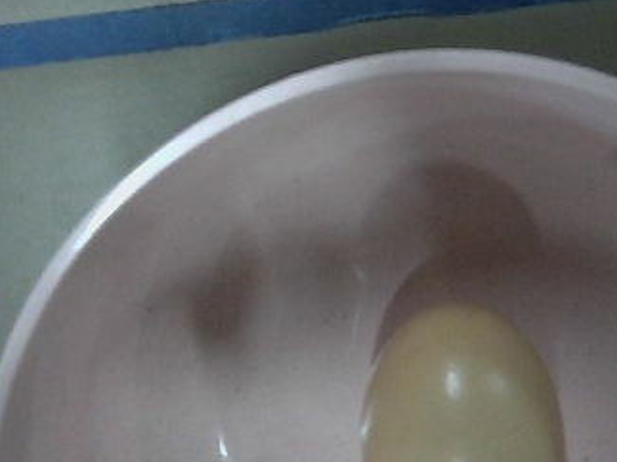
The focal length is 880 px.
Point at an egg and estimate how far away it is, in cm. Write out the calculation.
Position in the image: (461, 415)
Opposite edges: (361, 442), (562, 442)
Apparent size = 562 - 361 = 201 px
Real size: about 4.2 cm
Depth = focal length * real size / apparent size = 880 * 4.2 / 201 = 18.4 cm
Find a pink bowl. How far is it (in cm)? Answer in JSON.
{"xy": [197, 336], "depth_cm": 19.7}
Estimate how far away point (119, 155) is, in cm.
20.3
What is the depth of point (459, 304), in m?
0.203
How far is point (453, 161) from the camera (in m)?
0.190
